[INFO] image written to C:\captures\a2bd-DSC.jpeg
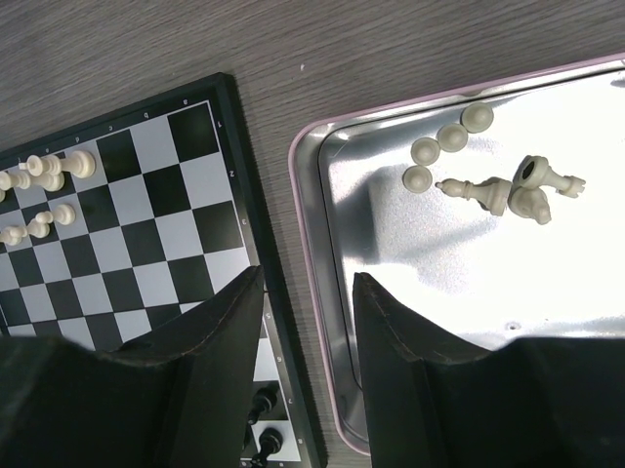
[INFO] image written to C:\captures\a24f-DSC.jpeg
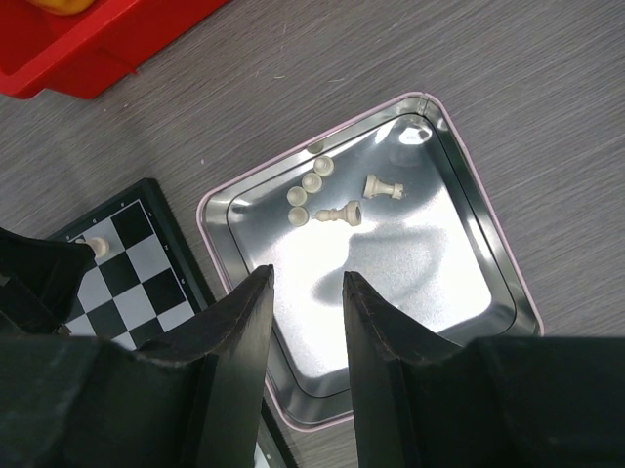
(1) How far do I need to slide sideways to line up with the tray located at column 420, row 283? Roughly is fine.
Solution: With respect to the gripper tips, the lateral displacement of the tray located at column 420, row 283 is 8 cm right.
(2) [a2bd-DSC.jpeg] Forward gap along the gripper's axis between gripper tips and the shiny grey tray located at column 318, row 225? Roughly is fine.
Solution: The remaining forward travel before the fingers are even with the shiny grey tray located at column 318, row 225 is 7 cm.
